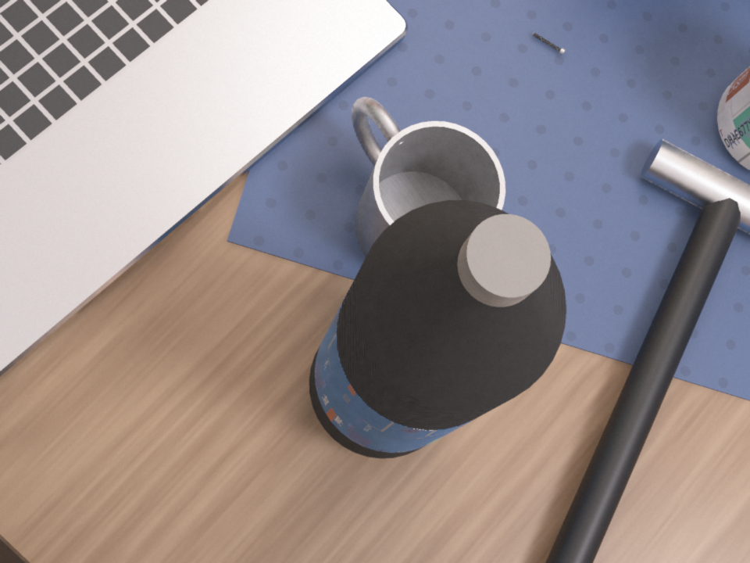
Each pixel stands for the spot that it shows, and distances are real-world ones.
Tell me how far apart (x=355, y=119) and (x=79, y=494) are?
26.7 cm

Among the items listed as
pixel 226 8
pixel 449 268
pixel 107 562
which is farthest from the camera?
pixel 226 8

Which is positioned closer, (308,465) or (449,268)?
(449,268)

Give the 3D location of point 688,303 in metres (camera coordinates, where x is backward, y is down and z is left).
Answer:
(-0.730, 0.013, -0.189)

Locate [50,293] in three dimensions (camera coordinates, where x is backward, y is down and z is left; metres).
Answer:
(-0.693, 0.007, 0.186)

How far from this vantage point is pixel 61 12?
731 mm

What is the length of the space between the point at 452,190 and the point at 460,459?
0.165m

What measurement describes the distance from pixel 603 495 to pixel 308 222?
9.35 inches

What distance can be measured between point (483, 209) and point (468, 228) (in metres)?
0.037

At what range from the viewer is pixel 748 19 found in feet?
2.654

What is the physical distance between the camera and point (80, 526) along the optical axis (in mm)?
679

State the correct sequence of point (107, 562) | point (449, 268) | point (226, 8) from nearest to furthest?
point (449, 268) < point (107, 562) < point (226, 8)

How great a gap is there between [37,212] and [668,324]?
379 millimetres

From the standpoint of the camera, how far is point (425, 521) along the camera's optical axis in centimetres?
70.6

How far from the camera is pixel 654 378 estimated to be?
71.6 cm

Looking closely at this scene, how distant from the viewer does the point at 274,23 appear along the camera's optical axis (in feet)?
2.458

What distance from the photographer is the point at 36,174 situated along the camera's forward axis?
0.707 meters

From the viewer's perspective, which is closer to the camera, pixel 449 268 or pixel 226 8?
pixel 449 268

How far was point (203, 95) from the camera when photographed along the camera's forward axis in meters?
0.732

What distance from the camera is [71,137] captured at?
71.5 cm

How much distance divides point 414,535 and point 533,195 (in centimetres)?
22.3

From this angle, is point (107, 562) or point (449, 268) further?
point (107, 562)

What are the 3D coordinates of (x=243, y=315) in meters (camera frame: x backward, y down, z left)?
(-0.719, 0.020, 0.078)
